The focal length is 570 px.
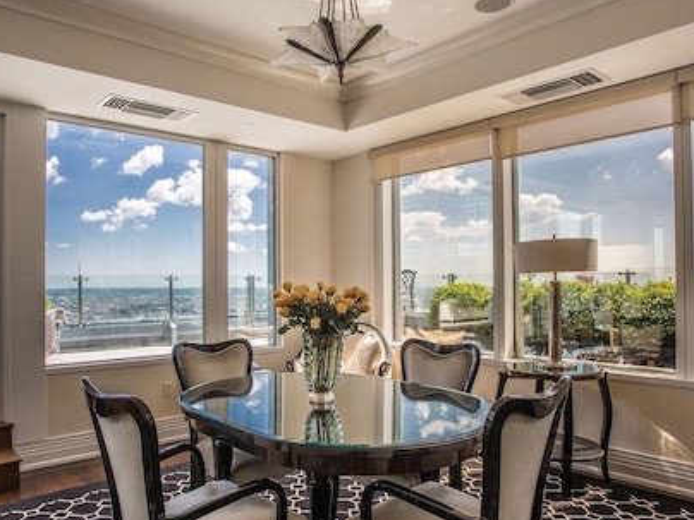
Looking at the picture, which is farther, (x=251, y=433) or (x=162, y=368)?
(x=162, y=368)

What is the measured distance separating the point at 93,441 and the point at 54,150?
218 centimetres

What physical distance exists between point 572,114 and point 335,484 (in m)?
2.87

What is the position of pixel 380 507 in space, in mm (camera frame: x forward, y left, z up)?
(2045, -121, -905)

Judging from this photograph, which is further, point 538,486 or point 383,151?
point 383,151

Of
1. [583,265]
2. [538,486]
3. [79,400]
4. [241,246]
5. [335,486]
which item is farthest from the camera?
[241,246]

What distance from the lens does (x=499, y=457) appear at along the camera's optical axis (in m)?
1.68

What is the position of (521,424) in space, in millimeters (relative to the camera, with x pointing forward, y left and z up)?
(1718, -529, -503)

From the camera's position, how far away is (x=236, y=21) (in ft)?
11.5

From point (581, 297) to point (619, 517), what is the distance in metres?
1.50

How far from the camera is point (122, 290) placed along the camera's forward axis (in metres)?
4.50

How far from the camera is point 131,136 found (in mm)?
4583

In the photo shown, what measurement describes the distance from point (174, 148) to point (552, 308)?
324 cm

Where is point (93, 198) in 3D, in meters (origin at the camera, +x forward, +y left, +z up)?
(4.39, 1.97, 0.48)

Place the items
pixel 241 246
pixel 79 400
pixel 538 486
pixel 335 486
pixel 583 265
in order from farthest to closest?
pixel 241 246, pixel 79 400, pixel 583 265, pixel 335 486, pixel 538 486

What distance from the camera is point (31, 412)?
3844 millimetres

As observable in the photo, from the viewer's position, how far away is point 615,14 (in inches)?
121

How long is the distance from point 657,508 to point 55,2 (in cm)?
436

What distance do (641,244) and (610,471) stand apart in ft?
4.84

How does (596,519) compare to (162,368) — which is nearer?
(596,519)

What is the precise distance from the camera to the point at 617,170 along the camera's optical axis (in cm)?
385

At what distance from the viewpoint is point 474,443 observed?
1.99 metres

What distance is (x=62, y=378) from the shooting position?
4029mm
